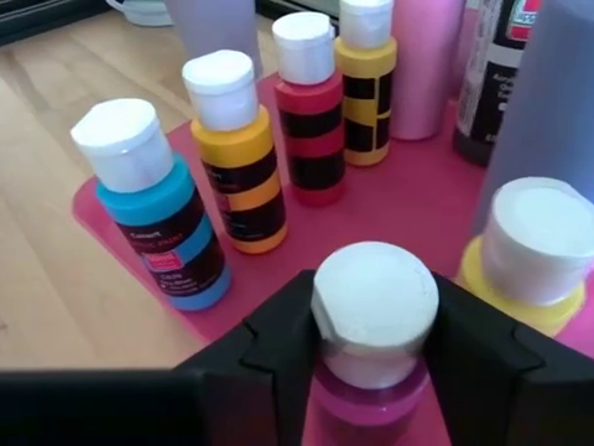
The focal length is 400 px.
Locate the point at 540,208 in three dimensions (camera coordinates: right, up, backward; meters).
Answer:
(0.060, 0.003, -0.093)

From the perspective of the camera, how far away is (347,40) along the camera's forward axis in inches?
7.99

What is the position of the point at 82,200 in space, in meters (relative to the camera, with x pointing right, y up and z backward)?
(-0.083, 0.009, -0.164)

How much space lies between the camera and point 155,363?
0.189 metres

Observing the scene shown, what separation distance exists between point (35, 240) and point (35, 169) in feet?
0.226

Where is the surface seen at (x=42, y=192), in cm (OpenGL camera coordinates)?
(-16.2, 1.9, -27.2)

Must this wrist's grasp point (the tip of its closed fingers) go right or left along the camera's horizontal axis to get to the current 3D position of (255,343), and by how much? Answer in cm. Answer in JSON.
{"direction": "left", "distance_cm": 2.7}

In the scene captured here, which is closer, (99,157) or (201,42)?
(99,157)

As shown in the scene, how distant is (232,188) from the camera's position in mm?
182

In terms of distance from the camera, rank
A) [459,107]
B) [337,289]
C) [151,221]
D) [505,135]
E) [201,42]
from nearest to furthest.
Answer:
1. [337,289]
2. [505,135]
3. [151,221]
4. [459,107]
5. [201,42]

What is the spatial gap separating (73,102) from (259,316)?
334 millimetres

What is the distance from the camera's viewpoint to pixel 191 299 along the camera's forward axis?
0.190 meters

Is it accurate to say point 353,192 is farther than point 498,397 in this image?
Yes

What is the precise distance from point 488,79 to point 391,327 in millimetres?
182

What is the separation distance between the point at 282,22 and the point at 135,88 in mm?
216

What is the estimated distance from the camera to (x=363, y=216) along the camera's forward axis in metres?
0.231

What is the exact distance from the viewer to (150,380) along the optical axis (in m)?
0.036

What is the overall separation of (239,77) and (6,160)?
23.2 cm

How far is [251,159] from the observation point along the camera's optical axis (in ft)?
0.564

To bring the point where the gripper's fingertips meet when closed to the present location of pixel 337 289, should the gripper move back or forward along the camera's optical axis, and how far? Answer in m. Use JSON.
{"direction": "back", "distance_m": 0.023}

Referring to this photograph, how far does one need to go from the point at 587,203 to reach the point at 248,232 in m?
0.147

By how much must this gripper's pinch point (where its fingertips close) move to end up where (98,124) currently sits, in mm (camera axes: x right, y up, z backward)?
(-85, 50, -28)

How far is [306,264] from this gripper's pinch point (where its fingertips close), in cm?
10.7

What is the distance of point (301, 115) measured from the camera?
19.1cm

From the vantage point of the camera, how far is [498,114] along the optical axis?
21.6cm

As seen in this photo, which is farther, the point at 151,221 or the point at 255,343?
the point at 151,221

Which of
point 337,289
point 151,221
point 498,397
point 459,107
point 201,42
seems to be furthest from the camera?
point 201,42
